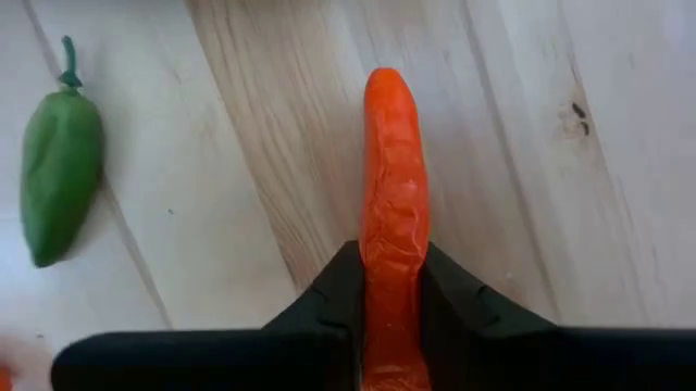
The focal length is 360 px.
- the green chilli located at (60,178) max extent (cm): 7
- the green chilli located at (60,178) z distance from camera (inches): 4
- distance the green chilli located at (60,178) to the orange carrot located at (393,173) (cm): 10
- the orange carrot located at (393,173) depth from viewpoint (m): 0.09
